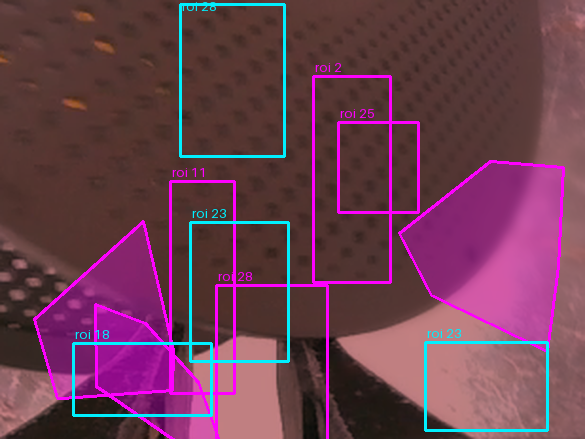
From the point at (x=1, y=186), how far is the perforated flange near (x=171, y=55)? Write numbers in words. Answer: Four centimetres
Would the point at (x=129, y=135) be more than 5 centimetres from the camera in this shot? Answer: Yep
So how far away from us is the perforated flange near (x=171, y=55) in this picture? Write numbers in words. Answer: Eleven centimetres
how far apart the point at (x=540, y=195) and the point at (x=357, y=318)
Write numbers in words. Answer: Eleven centimetres
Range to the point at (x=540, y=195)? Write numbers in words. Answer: Twenty-two centimetres
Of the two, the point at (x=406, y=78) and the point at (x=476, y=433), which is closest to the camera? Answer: The point at (x=406, y=78)
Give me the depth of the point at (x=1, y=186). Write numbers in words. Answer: Nine centimetres
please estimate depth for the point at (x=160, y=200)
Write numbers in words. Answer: Ten centimetres
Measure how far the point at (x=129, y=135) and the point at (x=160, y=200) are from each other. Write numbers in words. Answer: One centimetre
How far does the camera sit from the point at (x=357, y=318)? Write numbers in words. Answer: Twelve centimetres
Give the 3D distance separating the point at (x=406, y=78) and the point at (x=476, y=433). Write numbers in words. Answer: Twelve centimetres
